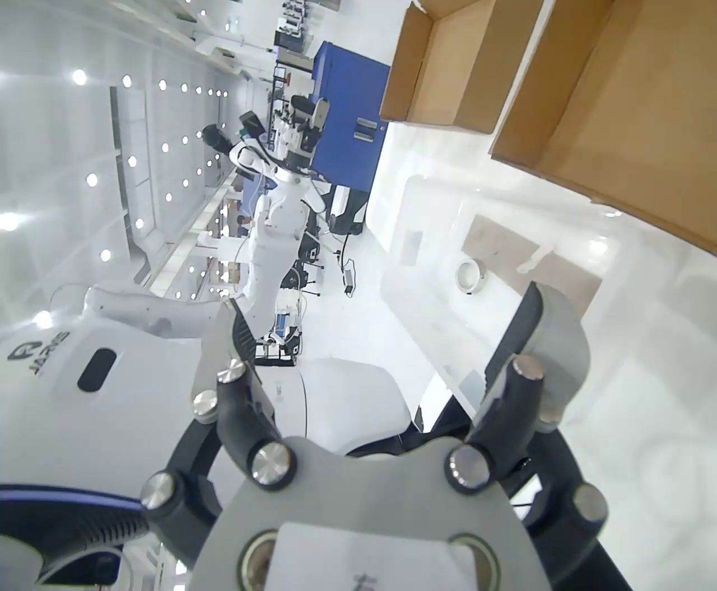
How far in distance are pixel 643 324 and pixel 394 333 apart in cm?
184.0

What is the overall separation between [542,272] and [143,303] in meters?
0.663

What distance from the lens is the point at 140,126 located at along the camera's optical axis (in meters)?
4.142

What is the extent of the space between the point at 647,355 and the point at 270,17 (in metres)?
7.043

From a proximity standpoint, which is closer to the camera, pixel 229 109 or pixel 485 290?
pixel 485 290

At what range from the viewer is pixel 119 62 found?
3.451 m

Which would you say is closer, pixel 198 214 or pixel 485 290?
pixel 485 290

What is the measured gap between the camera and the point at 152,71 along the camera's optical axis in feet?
13.541

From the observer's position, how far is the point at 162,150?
477.8 centimetres

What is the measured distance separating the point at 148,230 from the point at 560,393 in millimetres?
6309

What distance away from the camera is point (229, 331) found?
96 millimetres

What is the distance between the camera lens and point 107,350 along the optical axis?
0.316 metres

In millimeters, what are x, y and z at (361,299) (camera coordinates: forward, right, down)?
(2670, -64, 183)

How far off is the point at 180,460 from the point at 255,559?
37mm

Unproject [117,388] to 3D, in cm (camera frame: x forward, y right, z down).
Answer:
(29.3, -29.9, 12.8)

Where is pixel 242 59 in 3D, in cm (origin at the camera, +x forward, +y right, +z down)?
(524.3, -261.1, -454.7)

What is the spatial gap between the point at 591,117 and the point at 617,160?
5.7cm

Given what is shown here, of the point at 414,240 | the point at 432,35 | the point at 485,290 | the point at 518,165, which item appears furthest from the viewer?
the point at 432,35

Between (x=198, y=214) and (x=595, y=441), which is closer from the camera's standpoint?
(x=595, y=441)

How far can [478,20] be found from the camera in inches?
16.41

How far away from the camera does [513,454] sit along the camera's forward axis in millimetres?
63

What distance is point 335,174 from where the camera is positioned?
1.415 meters

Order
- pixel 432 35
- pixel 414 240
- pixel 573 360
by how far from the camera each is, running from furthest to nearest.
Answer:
pixel 432 35
pixel 414 240
pixel 573 360
